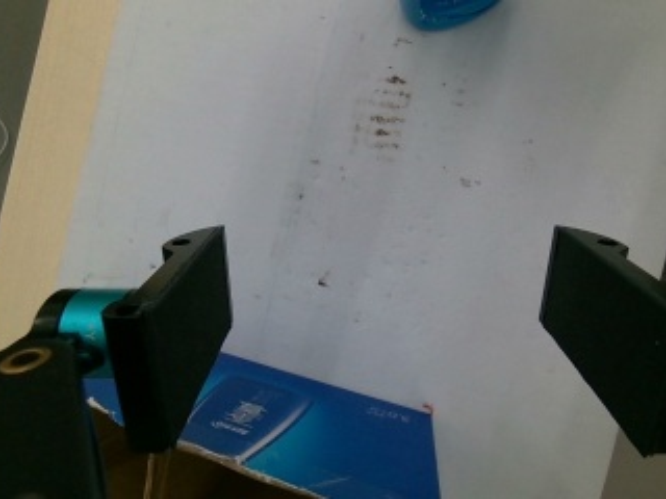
What's the distance to the surface at (533,123) from the camera position? Report lengths in millimeters. Use a full sentence.

The surface at (533,123) appears at a camera distance of 356 mm.

depth from camera for the surface at (84,165)
Report lengths in millimeters. Use a full sentence.

The z-distance from the camera to the surface at (84,165) is 424 mm.

Please report the distance between the lens and the surface at (17,181). Report lengths in millimeters. Use a full sentence.

The camera is separated from the surface at (17,181) by 457 mm.

how much further back is the surface at (17,23) compared to the surface at (573,441)
Report lengths in millimeters. Use a full sentence.

The surface at (17,23) is farther from the camera than the surface at (573,441) by 864 mm.

Which is more close to camera, the surface at (121,321) or the surface at (411,427)? Use a full sentence.

Comparing the surface at (121,321) and the surface at (411,427), the smaller distance from the camera belongs to the surface at (121,321).

What's the length of the vector from the surface at (17,23) to the surface at (533,123)? Report lengths in millimeters. Use a full sentence.

The real-world distance between the surface at (17,23) and the surface at (533,123) is approximately 1403 mm.

Kindly provide the distance between the surface at (84,165) and the surface at (573,441). Report lengths in millimeters. Use a full sentence.

The estimated distance from the surface at (573,441) to the surface at (84,165) is 485 mm.

What is the direct line distance between the surface at (121,321) and the surface at (411,427)? Report lengths in millimeters. Use a full sentence.

From the surface at (121,321) to the surface at (411,427) it is 299 mm.

